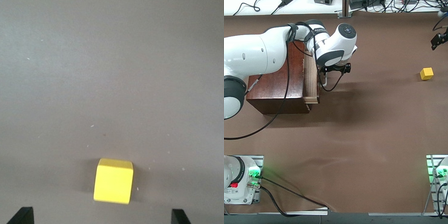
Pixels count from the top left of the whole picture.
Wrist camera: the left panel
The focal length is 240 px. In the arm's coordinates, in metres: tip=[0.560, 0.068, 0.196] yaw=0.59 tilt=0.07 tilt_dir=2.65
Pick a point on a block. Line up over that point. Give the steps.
Block: at (113, 180)
Where the gripper would land: (115, 167)
Error right in the image ≈ -0.002 m
Error up in the image ≈ -0.018 m
Image right, in the arm's axes = (cos(yaw), sin(yaw)) = (cos(0.59), sin(0.59)) = (0.831, 0.556)
Image up, in the arm's axes = (-sin(yaw), cos(yaw)) = (-0.556, 0.831)
Move = error right * image right + error up * image up = -0.002 * (0.831, 0.556) + (-0.018) * (-0.556, 0.831) = (0.008, -0.016) m
Goal = tip + move = (0.560, 0.068) + (0.008, -0.016) = (0.568, 0.052) m
Distance to move = sqrt(0.008^2 + (-0.016)^2) = 0.018 m
Lined up before the move (within 0.02 m)? 0.018 < 0.02, so yes
